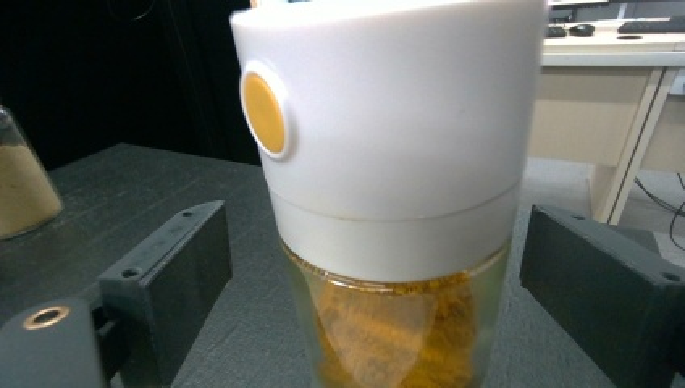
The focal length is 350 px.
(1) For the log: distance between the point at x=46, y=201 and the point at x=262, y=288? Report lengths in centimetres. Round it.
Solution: 26 cm.
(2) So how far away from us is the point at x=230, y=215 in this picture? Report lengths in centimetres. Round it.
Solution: 32 cm.
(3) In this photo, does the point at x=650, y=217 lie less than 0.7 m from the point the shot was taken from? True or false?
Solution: False.
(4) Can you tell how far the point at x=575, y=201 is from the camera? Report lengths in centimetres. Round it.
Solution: 161 cm.
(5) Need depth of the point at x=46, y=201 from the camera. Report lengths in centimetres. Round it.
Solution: 33 cm.
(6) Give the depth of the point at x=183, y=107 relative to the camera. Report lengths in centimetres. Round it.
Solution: 152 cm.
